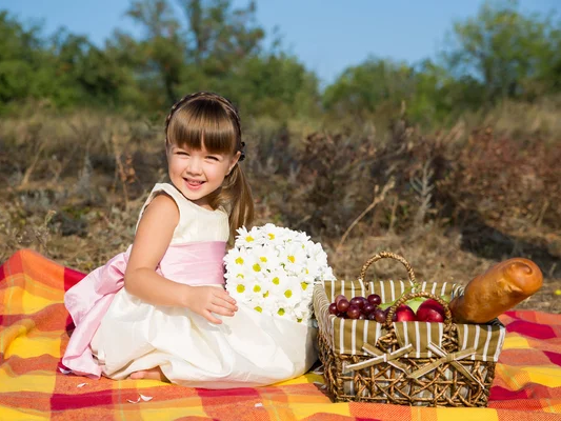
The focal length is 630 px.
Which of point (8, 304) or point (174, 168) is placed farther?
point (8, 304)

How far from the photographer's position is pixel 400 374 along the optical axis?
2506 millimetres

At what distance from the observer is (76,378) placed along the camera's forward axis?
291 cm

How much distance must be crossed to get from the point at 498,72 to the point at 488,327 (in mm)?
21446

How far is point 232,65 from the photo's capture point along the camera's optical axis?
2015cm

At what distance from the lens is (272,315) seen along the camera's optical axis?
9.53 ft

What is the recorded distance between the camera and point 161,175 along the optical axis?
225 inches

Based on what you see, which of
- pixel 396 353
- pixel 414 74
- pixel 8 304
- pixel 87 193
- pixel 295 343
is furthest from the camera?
pixel 414 74

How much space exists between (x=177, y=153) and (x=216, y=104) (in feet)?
1.00

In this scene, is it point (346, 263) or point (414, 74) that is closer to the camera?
point (346, 263)

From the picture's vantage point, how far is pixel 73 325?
3.61 m

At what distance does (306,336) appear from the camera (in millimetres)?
3002

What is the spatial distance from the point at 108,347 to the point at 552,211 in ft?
19.4

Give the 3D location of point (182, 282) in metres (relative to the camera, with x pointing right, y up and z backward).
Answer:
(-0.47, -0.35, -3.05)

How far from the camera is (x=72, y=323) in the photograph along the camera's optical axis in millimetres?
3626

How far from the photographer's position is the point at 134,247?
2896mm

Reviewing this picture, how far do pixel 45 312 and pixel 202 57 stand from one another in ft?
57.5

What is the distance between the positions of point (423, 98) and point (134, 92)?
11094mm

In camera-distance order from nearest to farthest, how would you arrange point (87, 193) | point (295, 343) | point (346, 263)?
point (295, 343)
point (346, 263)
point (87, 193)

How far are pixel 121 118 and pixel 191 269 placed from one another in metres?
9.93

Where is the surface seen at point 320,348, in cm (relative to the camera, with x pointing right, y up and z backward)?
(18, -63, -291)

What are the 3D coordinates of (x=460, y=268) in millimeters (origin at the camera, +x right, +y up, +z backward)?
(1595, -518, -5651)

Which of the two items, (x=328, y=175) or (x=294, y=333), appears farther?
(x=328, y=175)
